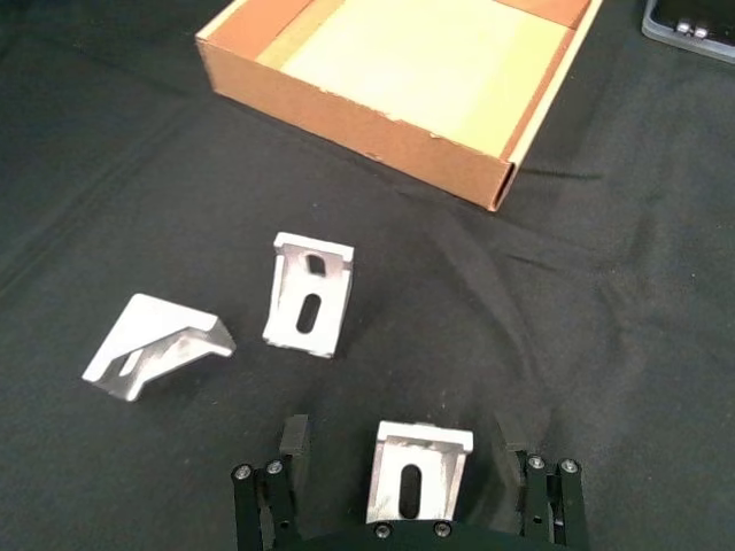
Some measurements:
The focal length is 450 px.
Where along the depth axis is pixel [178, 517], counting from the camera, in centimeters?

Around 18.5 cm

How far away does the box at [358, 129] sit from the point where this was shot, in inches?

Around 10.3 in

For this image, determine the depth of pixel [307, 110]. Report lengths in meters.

Around 0.270 m

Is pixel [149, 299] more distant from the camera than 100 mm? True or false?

True

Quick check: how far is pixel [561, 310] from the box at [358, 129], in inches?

Around 5.9 in

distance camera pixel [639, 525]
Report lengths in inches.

Around 7.6 in

